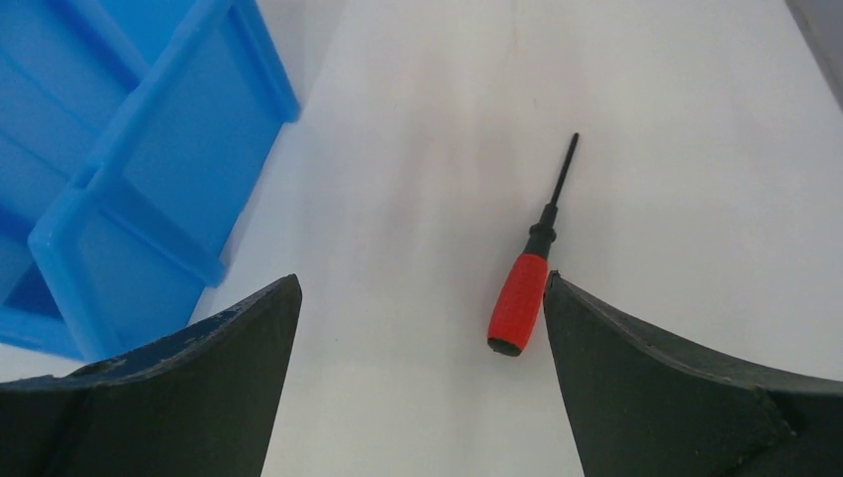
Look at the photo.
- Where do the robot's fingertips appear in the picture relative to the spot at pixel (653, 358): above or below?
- above
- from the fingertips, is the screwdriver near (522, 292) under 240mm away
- yes
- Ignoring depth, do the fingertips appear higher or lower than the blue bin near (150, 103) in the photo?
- lower
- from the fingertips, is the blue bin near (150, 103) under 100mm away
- no
